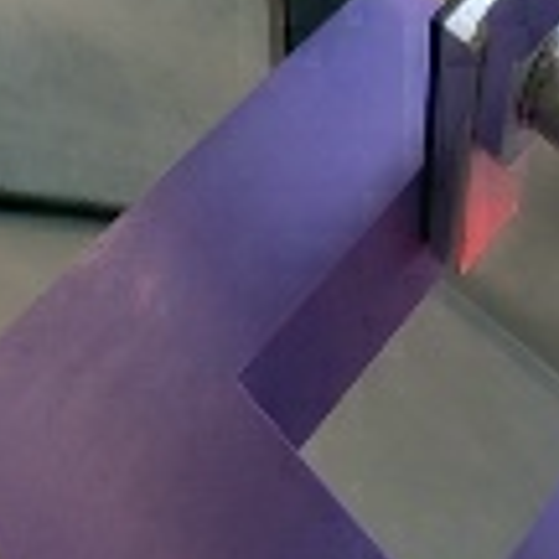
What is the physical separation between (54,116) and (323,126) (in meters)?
0.196

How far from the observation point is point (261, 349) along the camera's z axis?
0.543ft

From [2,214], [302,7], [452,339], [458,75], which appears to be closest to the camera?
[458,75]

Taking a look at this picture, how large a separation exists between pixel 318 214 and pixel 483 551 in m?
0.164

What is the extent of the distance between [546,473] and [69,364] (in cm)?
29.1

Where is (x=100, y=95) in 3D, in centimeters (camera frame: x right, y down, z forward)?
(-8.1, -6.3, 38.0)

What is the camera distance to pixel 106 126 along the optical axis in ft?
1.241

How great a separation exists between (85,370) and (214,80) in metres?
0.303

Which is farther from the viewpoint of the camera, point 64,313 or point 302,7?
point 302,7

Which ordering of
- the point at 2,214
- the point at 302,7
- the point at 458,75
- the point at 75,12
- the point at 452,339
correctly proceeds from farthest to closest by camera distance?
the point at 452,339, the point at 75,12, the point at 2,214, the point at 302,7, the point at 458,75

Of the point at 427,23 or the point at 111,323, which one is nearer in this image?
the point at 111,323

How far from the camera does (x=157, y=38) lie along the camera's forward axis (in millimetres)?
422

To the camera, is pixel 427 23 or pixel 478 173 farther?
pixel 427 23

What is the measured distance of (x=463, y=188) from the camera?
0.182 meters

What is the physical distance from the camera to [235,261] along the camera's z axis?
17.7cm

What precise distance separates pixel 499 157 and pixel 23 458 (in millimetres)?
111

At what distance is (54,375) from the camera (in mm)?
168

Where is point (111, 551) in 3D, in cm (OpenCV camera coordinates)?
(-3.0, 3.7, 14.8)

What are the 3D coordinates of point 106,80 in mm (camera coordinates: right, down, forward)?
(-80, -69, 385)

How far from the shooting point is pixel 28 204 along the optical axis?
339 mm

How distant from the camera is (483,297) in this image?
1.862 feet

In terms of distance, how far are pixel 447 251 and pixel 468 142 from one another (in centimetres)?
3.0

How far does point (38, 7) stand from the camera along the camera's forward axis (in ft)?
1.188
